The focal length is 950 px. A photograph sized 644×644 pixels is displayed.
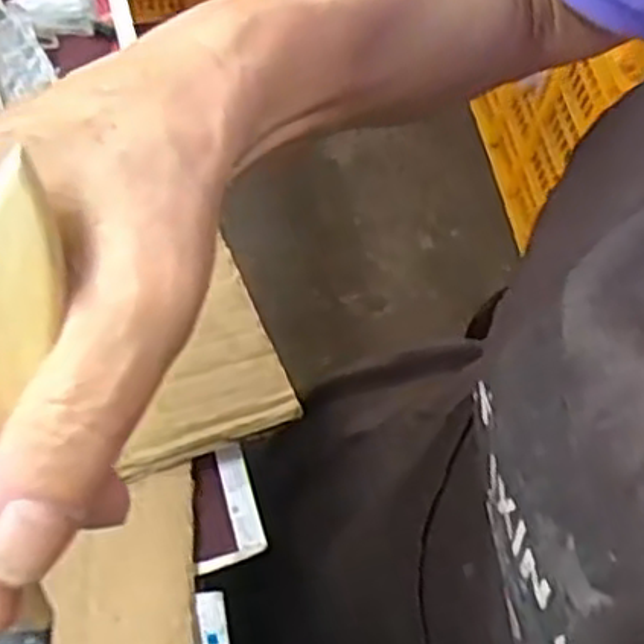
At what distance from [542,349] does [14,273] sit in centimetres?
11.4

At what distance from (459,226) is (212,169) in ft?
4.37

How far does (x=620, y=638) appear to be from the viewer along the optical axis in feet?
0.63

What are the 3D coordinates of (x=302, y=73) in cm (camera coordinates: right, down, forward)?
(-0.5, -6.5, 24.8)

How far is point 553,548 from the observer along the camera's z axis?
0.22 metres

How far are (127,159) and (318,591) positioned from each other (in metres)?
0.26

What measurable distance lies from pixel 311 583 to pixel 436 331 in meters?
1.03

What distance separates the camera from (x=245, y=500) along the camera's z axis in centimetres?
39.0

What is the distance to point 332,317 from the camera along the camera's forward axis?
4.526ft

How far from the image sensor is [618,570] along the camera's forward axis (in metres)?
0.19

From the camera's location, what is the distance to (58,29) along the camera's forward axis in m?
0.51

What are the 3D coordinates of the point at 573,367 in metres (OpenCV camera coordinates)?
(0.051, 0.009, 0.202)

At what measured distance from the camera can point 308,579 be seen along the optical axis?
0.40 m

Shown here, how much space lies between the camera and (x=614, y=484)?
18.6 cm

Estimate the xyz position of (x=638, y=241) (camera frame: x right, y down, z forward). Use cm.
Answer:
(6.6, -1.7, 20.5)

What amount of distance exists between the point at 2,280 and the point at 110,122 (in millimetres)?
42

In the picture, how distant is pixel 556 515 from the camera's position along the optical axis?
208 mm
